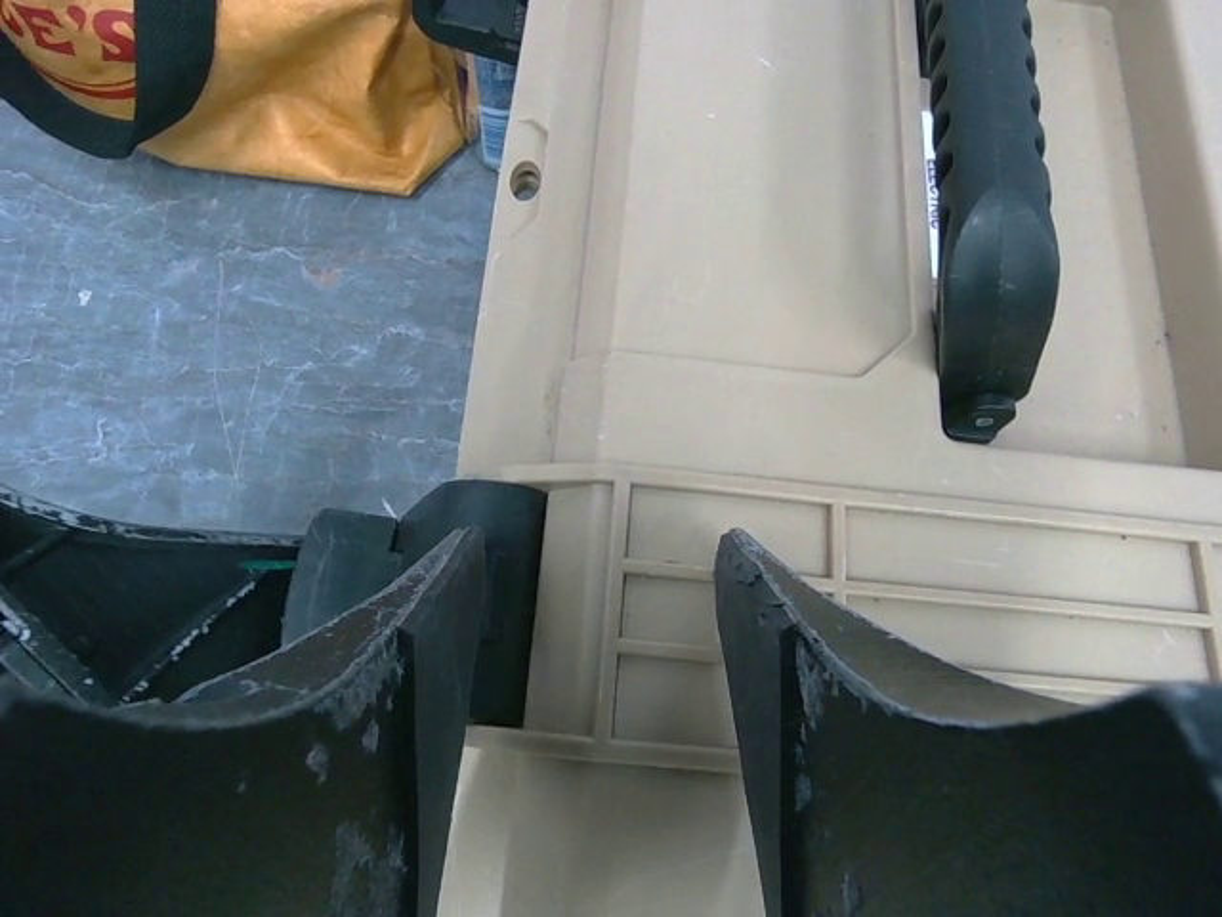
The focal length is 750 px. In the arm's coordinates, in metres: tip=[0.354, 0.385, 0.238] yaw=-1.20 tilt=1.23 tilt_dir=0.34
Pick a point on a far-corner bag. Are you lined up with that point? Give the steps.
Far-corner bag: at (308, 90)
Spot straight below the gripper: (595, 554)
Offset right in the picture ≈ -0.141 m
Offset up in the picture ≈ 0.286 m
Picture right, in the arm's axes = (cos(yaw), sin(yaw)) = (cos(-1.20), sin(-1.20)) = (0.362, -0.932)
Picture up, in the arm's axes = (-sin(yaw), cos(yaw)) = (0.932, 0.362)
Move = offset right × picture right + offset up × picture up = -0.141 × (0.362, -0.932) + 0.286 × (0.932, 0.362) = (0.216, 0.235) m
Goal = tip + move = (0.354, 0.385) + (0.216, 0.235) = (0.570, 0.620) m
Distance to move = √(0.216² + 0.235²) = 0.319 m
Lined up (within 0.02 m)? 0.319 ≥ 0.02, so no
